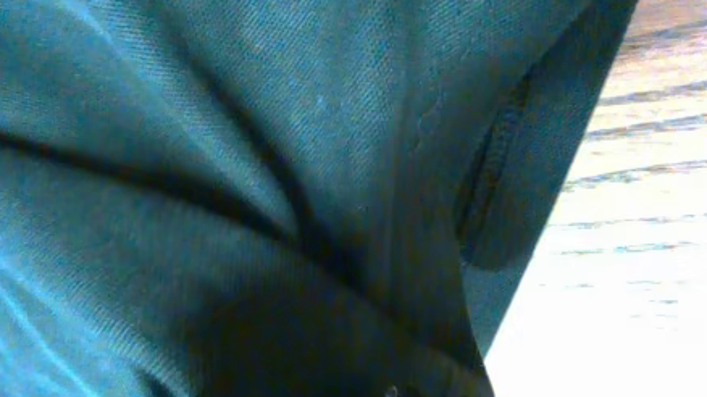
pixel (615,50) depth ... 11 centimetres
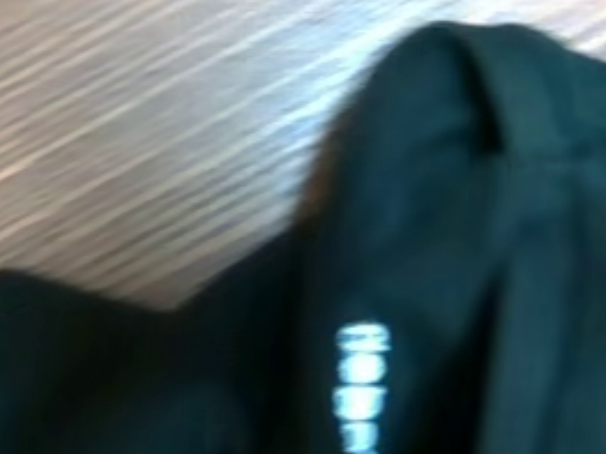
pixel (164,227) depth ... 20 centimetres
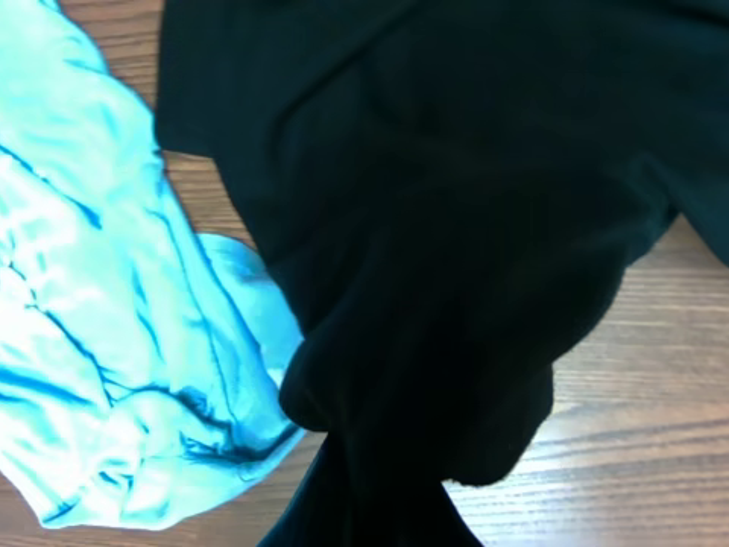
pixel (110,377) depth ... 32 centimetres
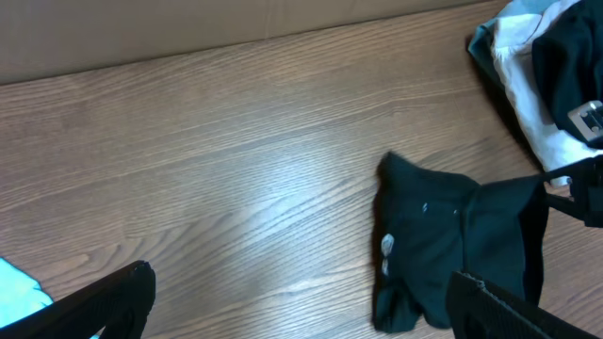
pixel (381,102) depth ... 51 centimetres
